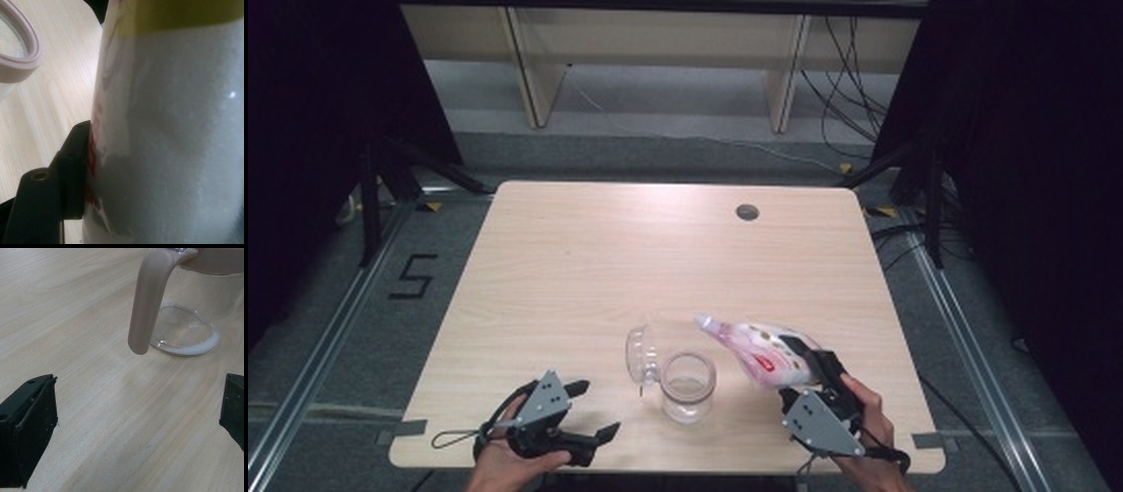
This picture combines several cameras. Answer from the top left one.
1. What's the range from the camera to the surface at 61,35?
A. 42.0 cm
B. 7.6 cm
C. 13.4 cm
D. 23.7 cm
A.
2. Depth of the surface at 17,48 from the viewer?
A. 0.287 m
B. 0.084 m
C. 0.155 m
C.
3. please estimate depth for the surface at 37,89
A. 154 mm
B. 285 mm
B.
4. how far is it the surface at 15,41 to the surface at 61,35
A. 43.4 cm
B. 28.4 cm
B.
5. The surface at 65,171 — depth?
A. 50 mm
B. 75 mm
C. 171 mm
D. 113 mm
B.
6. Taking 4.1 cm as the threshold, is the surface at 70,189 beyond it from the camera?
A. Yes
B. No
A.
